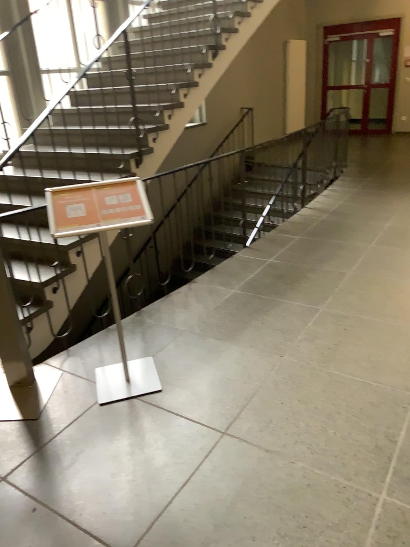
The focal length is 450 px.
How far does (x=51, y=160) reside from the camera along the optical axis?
426cm

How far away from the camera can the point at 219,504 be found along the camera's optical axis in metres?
1.72

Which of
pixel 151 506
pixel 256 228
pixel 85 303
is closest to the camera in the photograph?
pixel 151 506

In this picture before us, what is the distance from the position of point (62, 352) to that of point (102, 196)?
1171mm

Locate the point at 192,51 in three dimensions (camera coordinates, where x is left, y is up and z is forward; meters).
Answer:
(0.11, 2.06, 4.31)

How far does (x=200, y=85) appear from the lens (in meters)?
4.53

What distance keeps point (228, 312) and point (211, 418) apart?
1064 mm

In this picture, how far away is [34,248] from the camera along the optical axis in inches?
130

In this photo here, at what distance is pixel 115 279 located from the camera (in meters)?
3.07

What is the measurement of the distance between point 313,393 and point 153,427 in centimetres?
81

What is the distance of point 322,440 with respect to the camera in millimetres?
1975

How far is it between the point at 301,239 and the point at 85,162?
2.15m

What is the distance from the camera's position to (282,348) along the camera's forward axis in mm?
2678

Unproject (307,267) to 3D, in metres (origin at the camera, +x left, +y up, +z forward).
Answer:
(-0.86, 0.00, 3.75)

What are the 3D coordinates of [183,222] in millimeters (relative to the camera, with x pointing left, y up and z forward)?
(162, 360, 3598)

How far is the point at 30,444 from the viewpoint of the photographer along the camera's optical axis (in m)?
2.07

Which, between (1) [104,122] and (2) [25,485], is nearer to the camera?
(2) [25,485]

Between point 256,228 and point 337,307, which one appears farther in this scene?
point 256,228

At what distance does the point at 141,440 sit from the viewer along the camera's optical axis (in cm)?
205

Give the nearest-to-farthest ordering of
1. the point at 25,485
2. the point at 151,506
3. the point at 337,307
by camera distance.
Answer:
the point at 151,506, the point at 25,485, the point at 337,307

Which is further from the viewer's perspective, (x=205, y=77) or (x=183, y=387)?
(x=205, y=77)

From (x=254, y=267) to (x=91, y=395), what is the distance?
74.2 inches

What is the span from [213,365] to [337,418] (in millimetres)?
747
